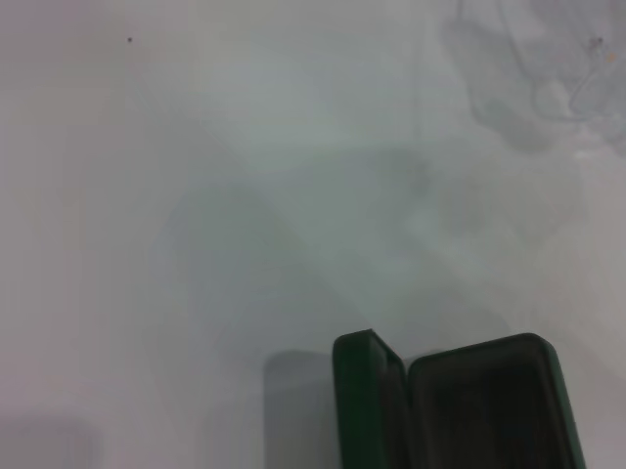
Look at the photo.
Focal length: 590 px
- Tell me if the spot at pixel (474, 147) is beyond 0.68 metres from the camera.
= no
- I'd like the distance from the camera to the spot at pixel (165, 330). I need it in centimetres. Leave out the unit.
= 29.3
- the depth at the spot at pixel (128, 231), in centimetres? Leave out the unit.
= 31.1
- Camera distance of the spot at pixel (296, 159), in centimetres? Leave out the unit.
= 34.6
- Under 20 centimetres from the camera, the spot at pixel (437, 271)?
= no
